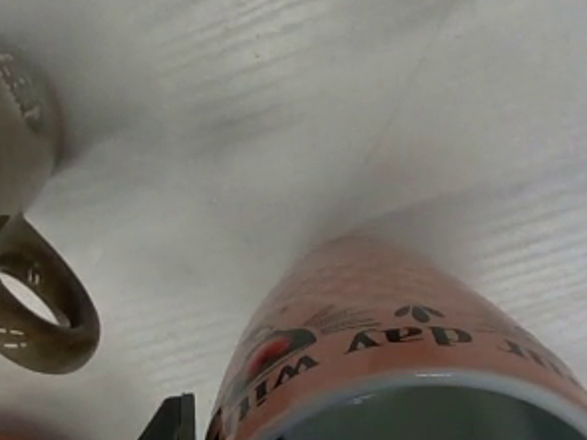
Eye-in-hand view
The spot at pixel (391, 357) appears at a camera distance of 11cm.
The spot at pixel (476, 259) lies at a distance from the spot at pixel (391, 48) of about 6cm.
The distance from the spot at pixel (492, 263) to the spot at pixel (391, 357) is 10cm.
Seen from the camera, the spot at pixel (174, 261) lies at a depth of 21cm.
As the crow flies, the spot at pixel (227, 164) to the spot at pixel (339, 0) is 5cm.
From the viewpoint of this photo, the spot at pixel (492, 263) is 20cm away.
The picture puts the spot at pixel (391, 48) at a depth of 19cm.
